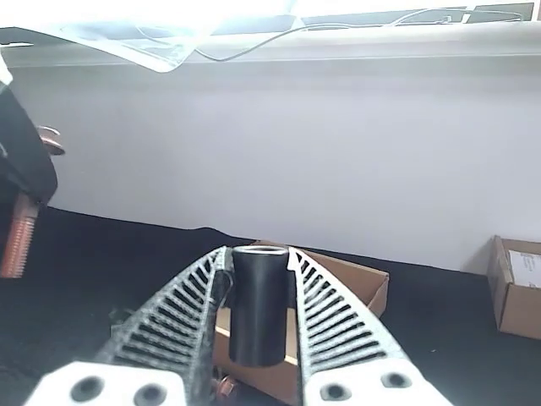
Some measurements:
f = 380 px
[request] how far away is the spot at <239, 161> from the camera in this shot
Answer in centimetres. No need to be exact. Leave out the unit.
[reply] 53
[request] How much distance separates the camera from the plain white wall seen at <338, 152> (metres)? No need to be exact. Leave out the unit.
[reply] 0.48
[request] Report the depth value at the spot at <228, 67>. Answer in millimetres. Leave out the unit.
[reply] 489
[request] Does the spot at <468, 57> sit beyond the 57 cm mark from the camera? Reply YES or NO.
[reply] NO
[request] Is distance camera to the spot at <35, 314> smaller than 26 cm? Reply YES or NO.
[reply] NO
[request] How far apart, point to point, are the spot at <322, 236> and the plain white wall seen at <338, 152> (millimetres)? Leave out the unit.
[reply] 119
